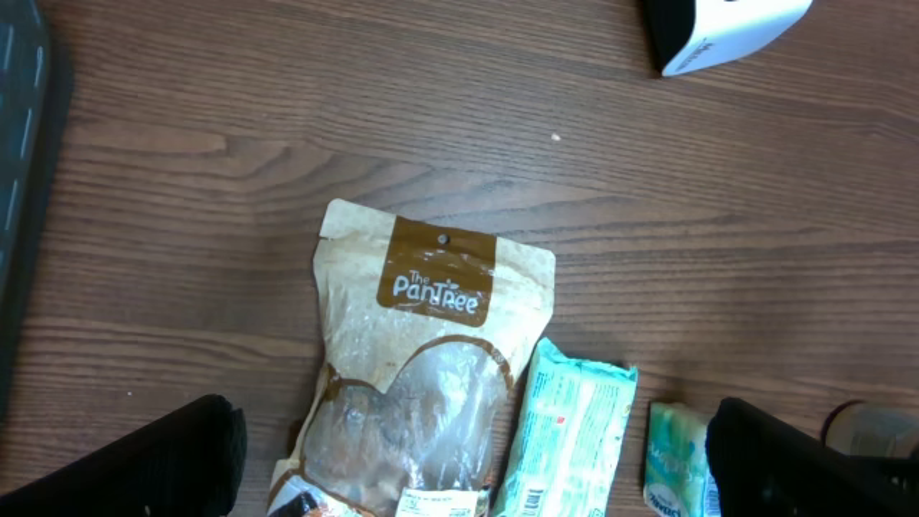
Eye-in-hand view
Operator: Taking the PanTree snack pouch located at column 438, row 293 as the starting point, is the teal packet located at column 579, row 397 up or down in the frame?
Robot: down
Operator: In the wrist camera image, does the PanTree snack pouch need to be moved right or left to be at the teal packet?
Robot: right
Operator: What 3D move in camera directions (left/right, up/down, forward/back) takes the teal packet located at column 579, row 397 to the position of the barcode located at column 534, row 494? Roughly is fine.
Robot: left 0.03 m / down 0.06 m / back 0.00 m
